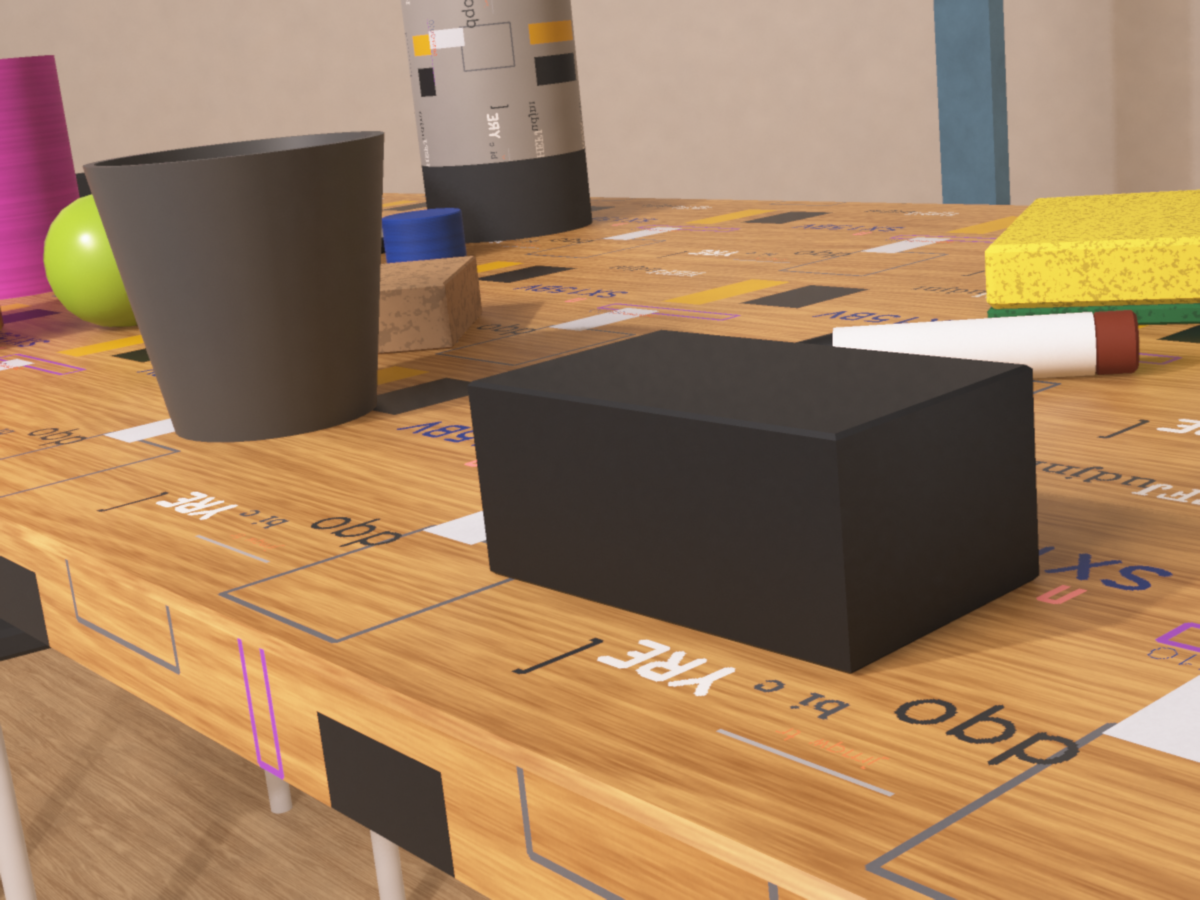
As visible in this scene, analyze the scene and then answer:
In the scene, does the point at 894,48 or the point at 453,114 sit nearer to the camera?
the point at 453,114

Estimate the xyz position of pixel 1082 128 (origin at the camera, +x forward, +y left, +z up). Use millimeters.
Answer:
(2967, -880, 587)

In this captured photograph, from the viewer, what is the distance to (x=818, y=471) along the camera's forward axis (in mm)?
246

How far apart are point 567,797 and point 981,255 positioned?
0.454 meters

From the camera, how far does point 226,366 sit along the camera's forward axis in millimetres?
441

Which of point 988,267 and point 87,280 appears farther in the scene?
point 87,280

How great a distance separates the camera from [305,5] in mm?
3269

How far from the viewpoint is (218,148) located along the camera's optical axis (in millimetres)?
494

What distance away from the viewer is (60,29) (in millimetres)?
3415

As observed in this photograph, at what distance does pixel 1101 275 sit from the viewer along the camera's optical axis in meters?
0.480

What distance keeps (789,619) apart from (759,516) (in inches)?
0.67

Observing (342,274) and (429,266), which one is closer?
(342,274)

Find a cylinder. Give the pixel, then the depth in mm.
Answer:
(424, 235), 767 mm

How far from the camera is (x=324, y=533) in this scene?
0.355 meters

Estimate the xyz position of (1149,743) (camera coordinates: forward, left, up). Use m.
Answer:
(0.220, -0.074, -0.040)

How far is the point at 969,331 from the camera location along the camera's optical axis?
0.425m

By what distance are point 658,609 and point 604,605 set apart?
1.5 cm
